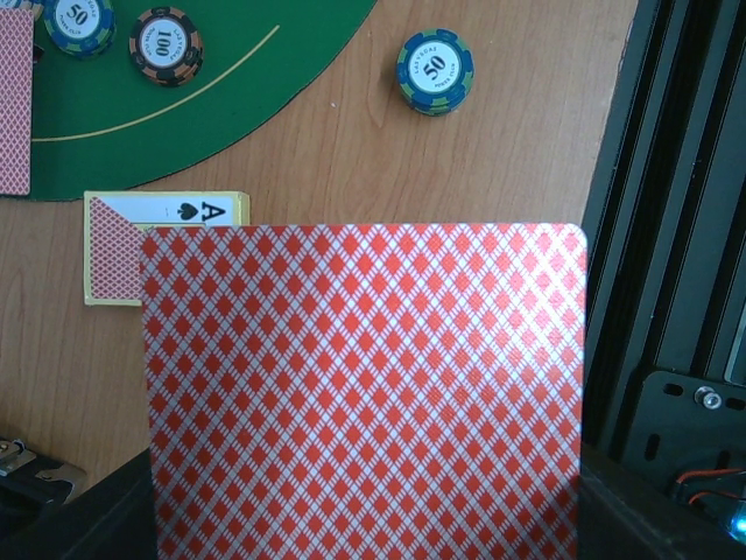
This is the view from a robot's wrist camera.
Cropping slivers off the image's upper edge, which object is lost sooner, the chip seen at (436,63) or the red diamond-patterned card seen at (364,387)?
the chip
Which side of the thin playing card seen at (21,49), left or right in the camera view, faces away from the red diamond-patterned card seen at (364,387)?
left
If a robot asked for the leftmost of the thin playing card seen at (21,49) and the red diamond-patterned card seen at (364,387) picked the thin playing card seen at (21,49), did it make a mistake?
no
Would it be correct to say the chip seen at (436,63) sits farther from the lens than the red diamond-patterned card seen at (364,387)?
yes
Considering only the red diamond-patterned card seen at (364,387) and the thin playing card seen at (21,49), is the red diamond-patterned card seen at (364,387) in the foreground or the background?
the foreground
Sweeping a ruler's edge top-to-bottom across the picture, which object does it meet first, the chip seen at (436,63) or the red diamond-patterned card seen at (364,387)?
the chip
